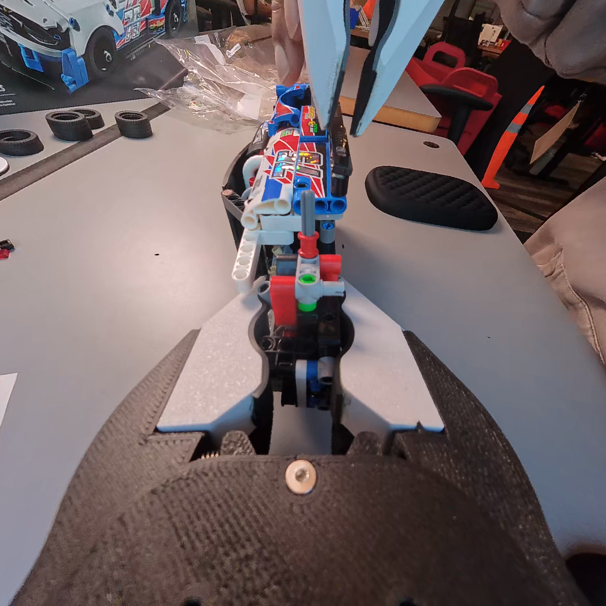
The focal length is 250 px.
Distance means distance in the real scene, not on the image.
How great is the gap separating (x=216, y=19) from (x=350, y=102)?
257.9cm

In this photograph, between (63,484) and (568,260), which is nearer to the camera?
(63,484)

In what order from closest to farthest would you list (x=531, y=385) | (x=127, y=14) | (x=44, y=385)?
(x=44, y=385) < (x=531, y=385) < (x=127, y=14)

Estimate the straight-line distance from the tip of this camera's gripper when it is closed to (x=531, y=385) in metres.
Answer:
0.20

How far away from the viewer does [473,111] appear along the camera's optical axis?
0.91 meters

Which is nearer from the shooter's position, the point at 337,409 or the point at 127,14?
the point at 337,409

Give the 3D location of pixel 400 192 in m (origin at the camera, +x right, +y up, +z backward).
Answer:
(0.131, 0.150, -0.344)

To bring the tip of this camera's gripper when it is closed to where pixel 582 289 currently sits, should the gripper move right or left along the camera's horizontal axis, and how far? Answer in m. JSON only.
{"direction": "right", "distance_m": 0.280}

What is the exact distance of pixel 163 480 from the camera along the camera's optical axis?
0.167ft

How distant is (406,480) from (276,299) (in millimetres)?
60

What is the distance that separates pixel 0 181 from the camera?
10.45 inches

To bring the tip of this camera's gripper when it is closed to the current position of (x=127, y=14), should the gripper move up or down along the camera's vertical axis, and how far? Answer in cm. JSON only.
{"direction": "up", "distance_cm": 44.2}

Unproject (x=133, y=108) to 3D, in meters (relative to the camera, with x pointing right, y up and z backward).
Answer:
(-0.296, 0.338, -0.442)

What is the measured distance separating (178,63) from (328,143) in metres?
0.59

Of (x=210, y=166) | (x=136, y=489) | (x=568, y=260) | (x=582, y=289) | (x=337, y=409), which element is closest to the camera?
(x=136, y=489)

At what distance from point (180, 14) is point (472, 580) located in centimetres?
74.1

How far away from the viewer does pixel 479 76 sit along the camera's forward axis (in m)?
0.83

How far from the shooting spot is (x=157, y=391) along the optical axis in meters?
0.07

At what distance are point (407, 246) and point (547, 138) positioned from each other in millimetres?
3585

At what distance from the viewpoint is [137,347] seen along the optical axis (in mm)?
175

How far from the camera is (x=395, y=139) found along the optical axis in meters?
0.54

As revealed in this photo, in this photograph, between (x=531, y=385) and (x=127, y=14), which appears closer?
(x=531, y=385)

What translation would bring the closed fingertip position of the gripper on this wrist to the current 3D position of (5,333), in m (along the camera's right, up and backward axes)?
(-0.195, -0.035, -0.014)

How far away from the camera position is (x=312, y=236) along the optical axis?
93mm

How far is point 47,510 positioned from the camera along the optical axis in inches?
4.66

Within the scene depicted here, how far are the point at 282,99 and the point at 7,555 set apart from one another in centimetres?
27.2

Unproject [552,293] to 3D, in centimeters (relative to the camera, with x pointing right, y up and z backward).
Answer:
(27.6, 1.0, -28.1)
